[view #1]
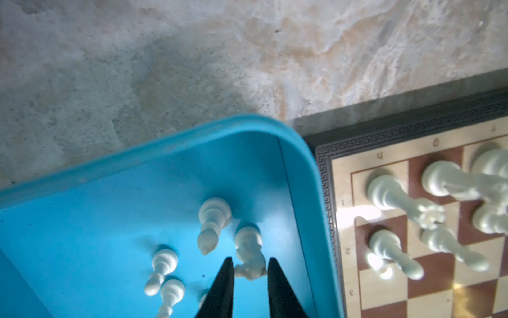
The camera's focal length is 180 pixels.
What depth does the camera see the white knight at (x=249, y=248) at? about 10.5 cm
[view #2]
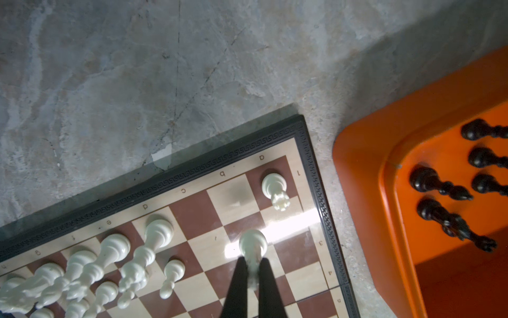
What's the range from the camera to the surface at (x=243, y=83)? about 12.7 cm
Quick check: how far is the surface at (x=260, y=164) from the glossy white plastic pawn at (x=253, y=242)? about 5.0 cm
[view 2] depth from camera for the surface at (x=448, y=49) about 12.8 cm
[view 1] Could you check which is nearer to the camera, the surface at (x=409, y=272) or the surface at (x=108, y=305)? the surface at (x=409, y=272)
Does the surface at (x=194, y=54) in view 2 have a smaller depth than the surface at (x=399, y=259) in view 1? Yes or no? no
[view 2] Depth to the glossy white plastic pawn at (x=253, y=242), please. about 10.2 cm
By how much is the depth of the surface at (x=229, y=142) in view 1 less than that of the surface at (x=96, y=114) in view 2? 2.6 cm
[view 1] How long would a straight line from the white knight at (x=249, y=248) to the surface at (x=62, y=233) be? about 11.7 cm
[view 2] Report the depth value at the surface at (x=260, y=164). about 12.9 cm
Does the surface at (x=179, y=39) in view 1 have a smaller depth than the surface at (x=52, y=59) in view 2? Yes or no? yes
